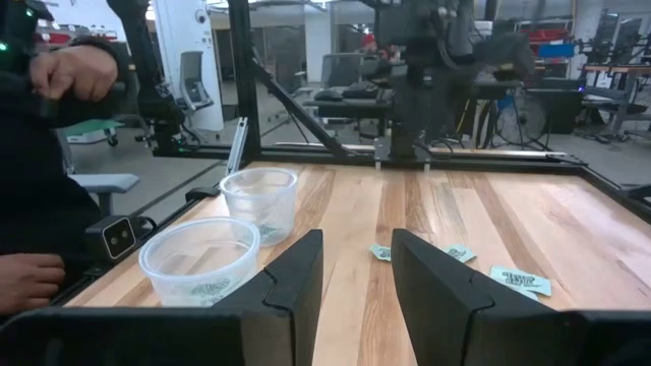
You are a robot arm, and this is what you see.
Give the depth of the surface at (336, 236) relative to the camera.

about 477 millimetres

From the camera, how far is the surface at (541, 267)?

about 398 millimetres

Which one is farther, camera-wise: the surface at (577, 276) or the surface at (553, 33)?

the surface at (553, 33)

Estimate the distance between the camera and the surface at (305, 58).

about 3991 millimetres

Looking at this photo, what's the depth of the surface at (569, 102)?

about 3640 millimetres

